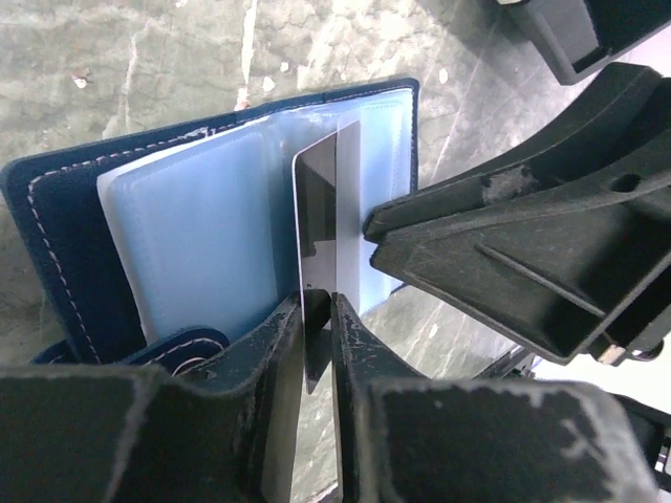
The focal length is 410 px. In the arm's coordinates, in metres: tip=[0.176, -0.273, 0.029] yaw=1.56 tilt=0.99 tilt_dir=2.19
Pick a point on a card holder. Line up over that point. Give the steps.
Card holder: pixel (49, 191)
Spot straight below the gripper: (324, 300)
Error right in the picture ≈ -0.076 m
Error up in the picture ≈ 0.053 m
Picture right, in the arm's axes = (cos(yaw), sin(yaw)) = (cos(1.56), sin(1.56)) = (0.011, 1.000)
Picture up, in the arm's axes = (-sin(yaw), cos(yaw)) = (-1.000, 0.011)
Move = error right × picture right + error up × picture up = -0.076 × (0.011, 1.000) + 0.053 × (-1.000, 0.011) = (-0.054, -0.075) m
Target = tip + move = (0.176, -0.273) + (-0.054, -0.075) = (0.122, -0.348) m
Length of the move = √((-0.054)² + (-0.075)²) = 0.092 m
Lined up to begin with (within 0.02 m)? 0.092 ≥ 0.02, so no
